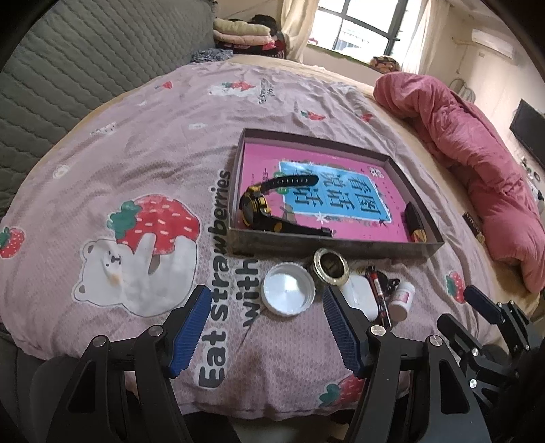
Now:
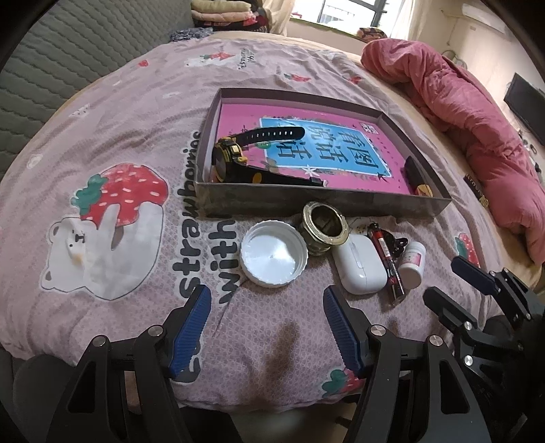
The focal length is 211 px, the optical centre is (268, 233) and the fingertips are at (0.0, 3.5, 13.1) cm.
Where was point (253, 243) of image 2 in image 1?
[271, 279]
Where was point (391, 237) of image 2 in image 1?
[385, 278]
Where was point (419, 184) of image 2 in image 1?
[415, 229]
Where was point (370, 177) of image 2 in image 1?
[372, 223]
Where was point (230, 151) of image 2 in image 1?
[258, 202]
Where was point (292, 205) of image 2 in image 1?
[305, 249]
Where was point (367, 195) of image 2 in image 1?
[368, 243]
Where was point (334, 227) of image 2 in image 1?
[338, 270]
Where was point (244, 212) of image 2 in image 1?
[265, 252]
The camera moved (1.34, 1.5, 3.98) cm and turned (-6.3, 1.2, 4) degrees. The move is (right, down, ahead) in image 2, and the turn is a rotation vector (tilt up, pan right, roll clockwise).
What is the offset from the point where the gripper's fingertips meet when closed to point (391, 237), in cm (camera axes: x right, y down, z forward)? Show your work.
Match in image 1: (385, 278)
Lens distortion: too large to triangulate
Estimated depth: about 18.4 cm
Right of the camera: about 12.2 cm
Down from the camera: about 0.4 cm
From the fingertips = (right, down, depth) - fingertips = (12.2, 0.4, 18.4) - (0.0, 3.5, 13.1) = (12.2, -3.1, 5.3) cm
Between the fingers? no
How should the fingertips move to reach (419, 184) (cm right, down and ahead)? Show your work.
Match in image 1: (415, 229)
Lens distortion: too large to triangulate
Estimated depth: about 21.9 cm
Right of the camera: about 19.7 cm
Down from the camera: about -6.4 cm
From the fingertips = (right, down, depth) - fingertips = (19.7, -6.4, 21.9) - (0.0, 3.5, 13.1) = (19.7, -9.9, 8.8) cm
Between the fingers? no
